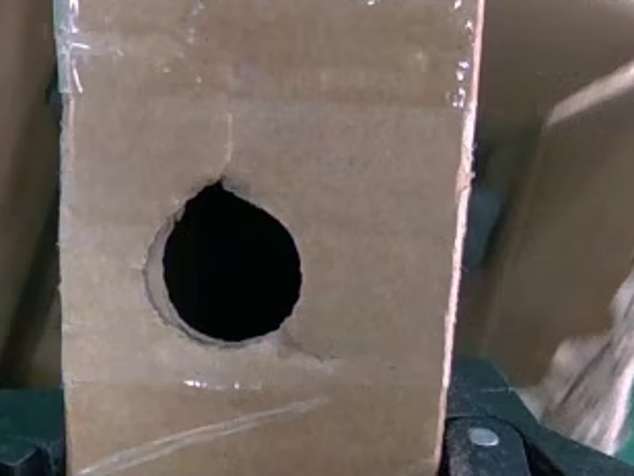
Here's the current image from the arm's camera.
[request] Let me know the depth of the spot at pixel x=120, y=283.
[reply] 10.9 cm
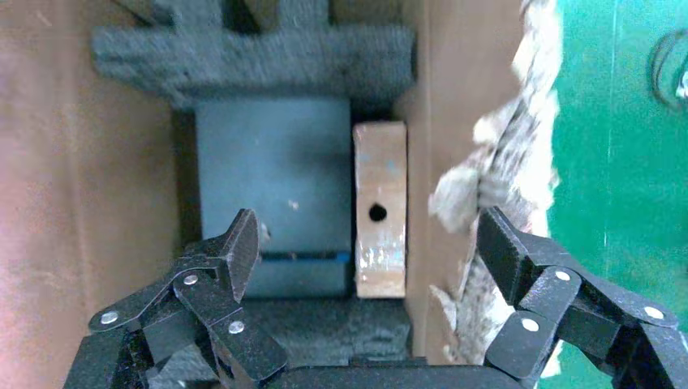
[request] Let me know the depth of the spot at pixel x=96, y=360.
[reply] 7.4 cm
